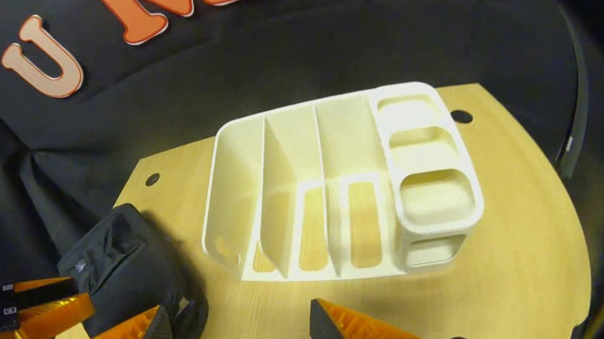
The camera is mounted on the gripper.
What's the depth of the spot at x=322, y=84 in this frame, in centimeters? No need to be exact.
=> approximately 61 centimeters
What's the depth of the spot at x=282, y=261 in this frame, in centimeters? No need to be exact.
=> approximately 40 centimeters
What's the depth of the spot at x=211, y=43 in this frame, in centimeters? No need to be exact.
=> approximately 49 centimeters
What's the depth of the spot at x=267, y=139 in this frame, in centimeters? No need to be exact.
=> approximately 42 centimeters
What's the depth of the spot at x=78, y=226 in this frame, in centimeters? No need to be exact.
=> approximately 81 centimeters
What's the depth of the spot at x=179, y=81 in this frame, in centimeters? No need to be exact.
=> approximately 57 centimeters
